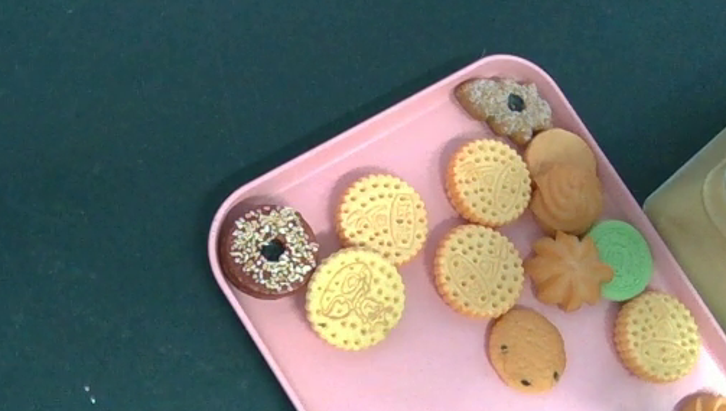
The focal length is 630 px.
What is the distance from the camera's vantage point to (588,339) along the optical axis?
33.5cm

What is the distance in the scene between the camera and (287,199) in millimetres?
305

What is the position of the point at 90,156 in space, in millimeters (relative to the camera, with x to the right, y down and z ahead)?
(-128, -23, 286)

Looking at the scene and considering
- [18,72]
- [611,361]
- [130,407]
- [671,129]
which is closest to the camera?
[130,407]

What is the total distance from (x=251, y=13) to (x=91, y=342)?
0.607 ft

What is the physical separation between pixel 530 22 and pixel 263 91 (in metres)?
0.172

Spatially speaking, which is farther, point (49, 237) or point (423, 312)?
point (423, 312)

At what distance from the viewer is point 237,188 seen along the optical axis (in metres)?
0.302

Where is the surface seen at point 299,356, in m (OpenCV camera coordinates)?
(-0.030, 0.070, 0.285)

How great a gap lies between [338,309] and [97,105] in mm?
150

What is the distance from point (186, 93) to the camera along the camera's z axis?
0.309 m

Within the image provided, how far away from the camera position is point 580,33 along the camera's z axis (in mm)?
398

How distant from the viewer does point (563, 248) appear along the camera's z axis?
13.03 inches

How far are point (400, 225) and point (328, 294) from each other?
0.052 m

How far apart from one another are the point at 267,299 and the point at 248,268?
21 mm

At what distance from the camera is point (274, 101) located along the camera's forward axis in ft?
1.057

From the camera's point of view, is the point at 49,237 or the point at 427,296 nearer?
the point at 49,237

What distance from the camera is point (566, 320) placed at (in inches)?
13.19

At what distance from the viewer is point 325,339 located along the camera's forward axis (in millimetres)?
285

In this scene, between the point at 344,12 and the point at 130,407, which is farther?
the point at 344,12

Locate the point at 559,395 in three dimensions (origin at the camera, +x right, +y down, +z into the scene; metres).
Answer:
(0.099, 0.097, 0.321)

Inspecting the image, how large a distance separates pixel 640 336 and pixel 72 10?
0.331 m

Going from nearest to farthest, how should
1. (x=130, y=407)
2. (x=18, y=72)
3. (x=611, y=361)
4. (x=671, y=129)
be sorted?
(x=130, y=407)
(x=18, y=72)
(x=611, y=361)
(x=671, y=129)
